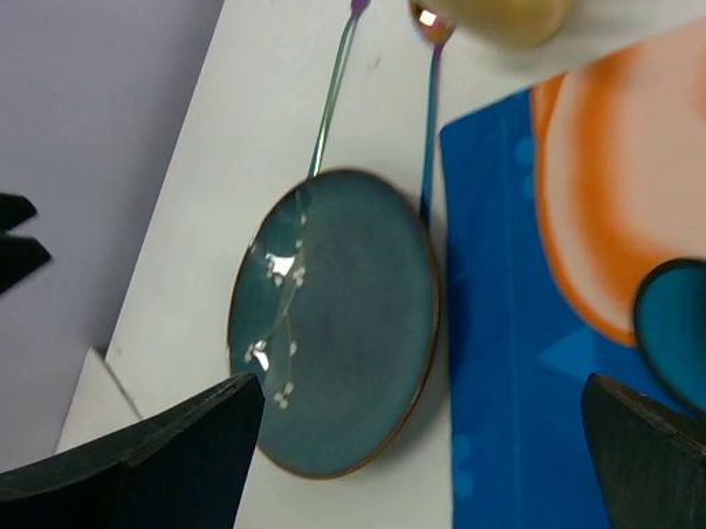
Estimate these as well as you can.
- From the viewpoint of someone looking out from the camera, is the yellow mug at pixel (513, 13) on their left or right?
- right
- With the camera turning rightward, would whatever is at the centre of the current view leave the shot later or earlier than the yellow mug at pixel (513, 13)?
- earlier
